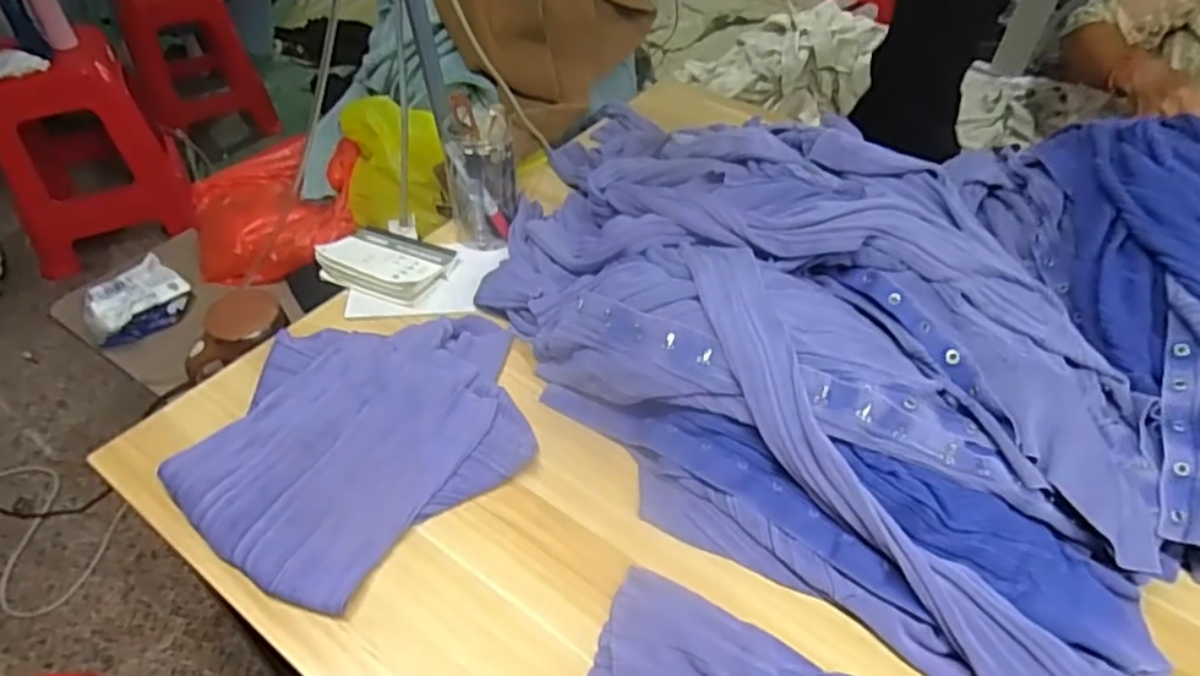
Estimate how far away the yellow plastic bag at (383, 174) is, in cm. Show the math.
Edge pixels: (386, 95), (386, 228)
True span ≈ 19.8 cm
Span in pixels = 228 − 95 = 133 px
Focal length ≈ 730 px
Distance from the camera = focal length × true span ÷ span in pixels = 730 × 19.8 ÷ 133 = 108.7 cm
